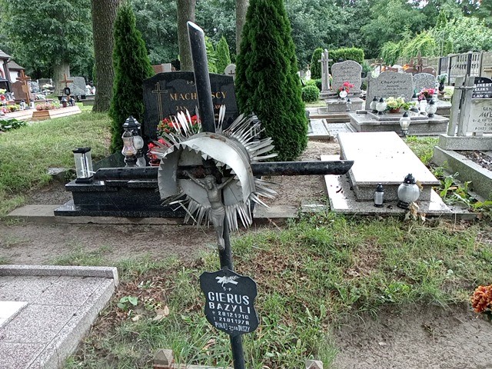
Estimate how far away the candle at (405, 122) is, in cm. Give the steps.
Edges: (407, 111), (401, 135)
Physical size ≈ 38.3 cm
Apparent size = √((407 - 401)² + (135 - 111)²) = 25 px
Focal length ≈ 400 px
Distance from the camera = focal length · physical size / apparent size = 400 · 38.3 / 25 = 612.8 cm
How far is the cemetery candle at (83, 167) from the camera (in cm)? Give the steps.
Edges: (81, 147), (86, 182)
Physical size ≈ 32.5 cm
Apparent size = √((86 - 81)² + (182 - 147)²) = 35 px
Distance from the camera = focal length · physical size / apparent size = 400 · 32.5 / 35 = 371.4 cm
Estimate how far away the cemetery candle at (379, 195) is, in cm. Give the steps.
Edges: (379, 183), (378, 207)
Physical size ≈ 20.6 cm
Apparent size = √((379 - 378)² + (207 - 183)²) = 24 px
Distance from the camera = focal length · physical size / apparent size = 400 · 20.6 / 24 = 343.3 cm
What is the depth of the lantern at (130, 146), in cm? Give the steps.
Edges: (130, 131), (128, 166)
Physical size ≈ 34.9 cm
Apparent size = √((130 - 128)² + (166 - 131)²) = 35 px
Distance from the camera = focal length · physical size / apparent size = 400 · 34.9 / 35 = 398.9 cm
